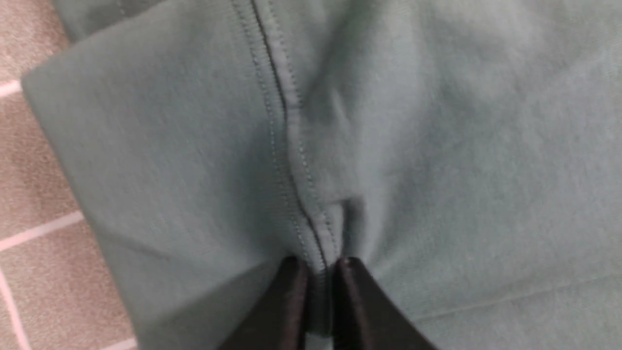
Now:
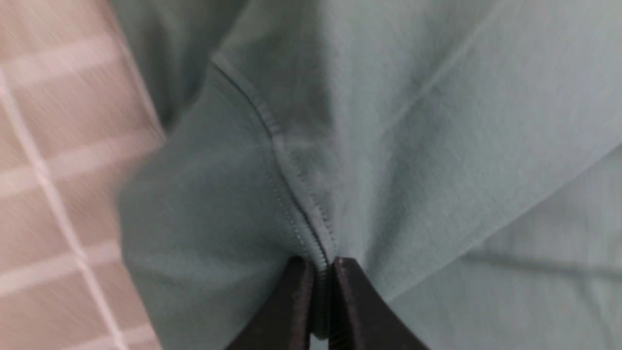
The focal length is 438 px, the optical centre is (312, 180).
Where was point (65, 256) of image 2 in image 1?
out of view
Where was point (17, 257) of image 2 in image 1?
out of view
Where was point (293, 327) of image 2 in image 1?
on the gripper
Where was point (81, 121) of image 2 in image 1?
out of view
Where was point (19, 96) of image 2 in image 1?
out of view
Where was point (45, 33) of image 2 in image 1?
out of view
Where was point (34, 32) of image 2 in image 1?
out of view
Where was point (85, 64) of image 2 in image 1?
out of view
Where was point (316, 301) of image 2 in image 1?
on the gripper
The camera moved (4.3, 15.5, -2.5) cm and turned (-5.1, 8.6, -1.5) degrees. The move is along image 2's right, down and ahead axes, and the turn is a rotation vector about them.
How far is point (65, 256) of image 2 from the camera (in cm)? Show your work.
Same point in image 1: out of view, so can't triangulate
Depth: about 17.5 cm
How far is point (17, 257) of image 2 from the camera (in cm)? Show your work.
Same point in image 1: out of view, so can't triangulate
Depth: about 17.4 cm
